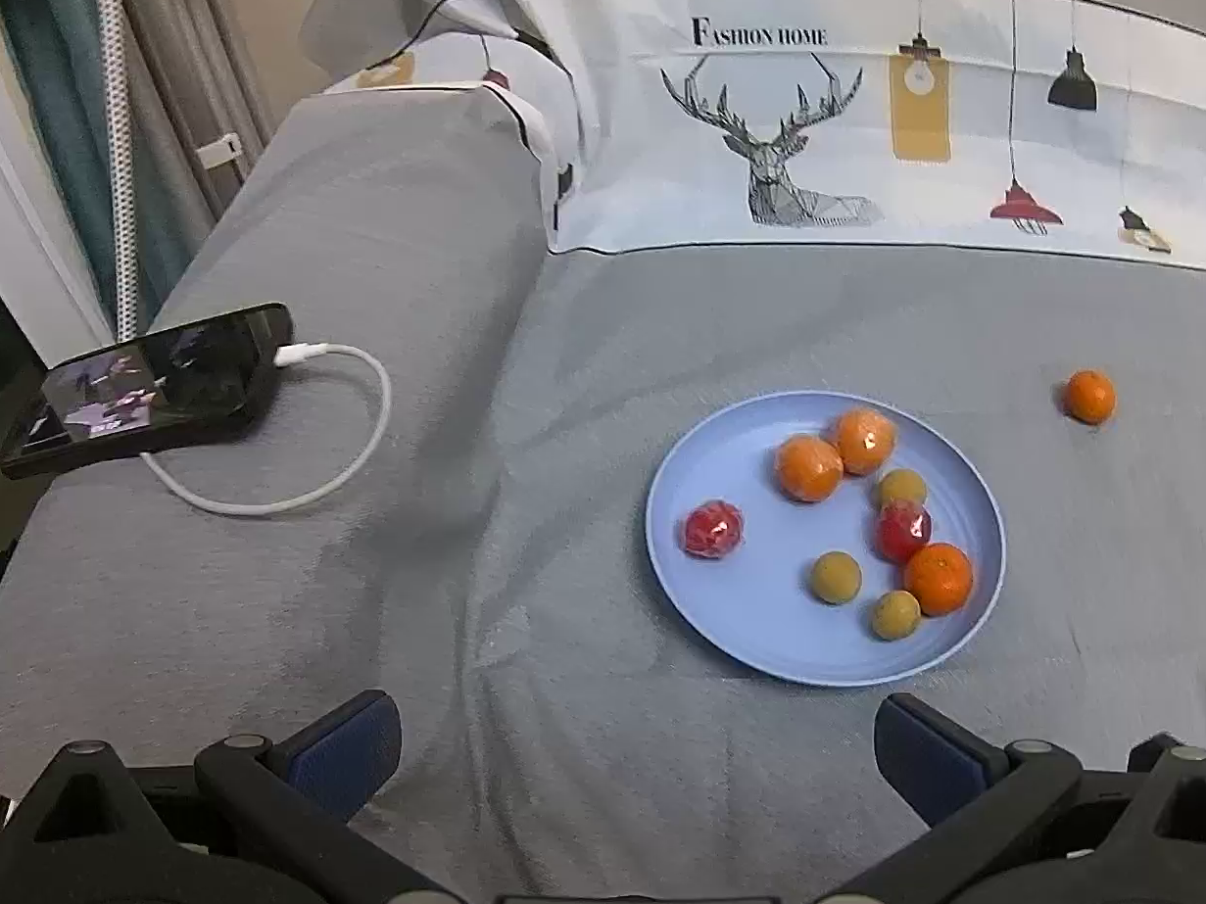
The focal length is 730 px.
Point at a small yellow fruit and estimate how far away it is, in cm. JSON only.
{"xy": [835, 573], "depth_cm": 36.6}
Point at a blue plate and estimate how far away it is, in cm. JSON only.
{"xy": [747, 600], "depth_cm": 37.9}
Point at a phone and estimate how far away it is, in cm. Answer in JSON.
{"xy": [192, 383], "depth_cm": 26.5}
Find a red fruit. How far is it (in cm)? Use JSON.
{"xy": [905, 520], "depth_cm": 37.4}
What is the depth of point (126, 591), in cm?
22.2
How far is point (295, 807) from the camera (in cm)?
7.6
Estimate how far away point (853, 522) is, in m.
0.405
